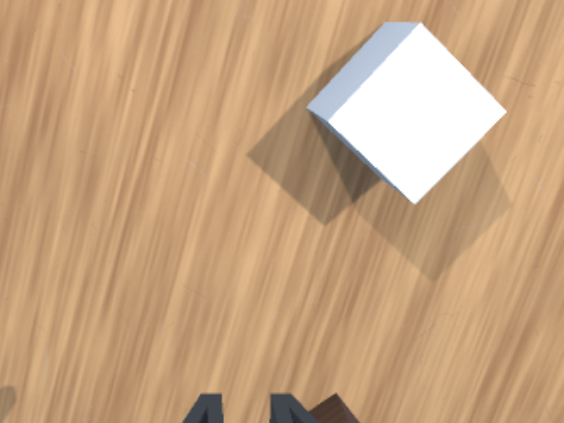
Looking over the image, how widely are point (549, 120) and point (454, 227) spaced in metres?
0.056

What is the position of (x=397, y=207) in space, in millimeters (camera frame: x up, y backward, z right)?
(2, -320, 47)

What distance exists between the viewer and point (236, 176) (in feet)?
1.009

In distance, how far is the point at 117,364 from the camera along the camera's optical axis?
0.320 meters

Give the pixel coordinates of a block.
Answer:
(407, 107)

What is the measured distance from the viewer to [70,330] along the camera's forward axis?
31.4 cm

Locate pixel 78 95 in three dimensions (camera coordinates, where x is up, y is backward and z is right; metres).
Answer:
(0.045, -0.291, -0.080)

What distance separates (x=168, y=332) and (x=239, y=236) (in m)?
0.053

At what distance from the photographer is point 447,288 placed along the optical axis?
33.2 centimetres

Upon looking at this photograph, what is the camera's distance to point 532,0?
307 millimetres

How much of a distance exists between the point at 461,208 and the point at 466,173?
0.015m

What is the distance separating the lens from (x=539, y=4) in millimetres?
308

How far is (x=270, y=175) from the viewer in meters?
0.309

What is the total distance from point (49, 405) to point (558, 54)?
257 millimetres

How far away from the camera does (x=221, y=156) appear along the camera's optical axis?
0.999 ft
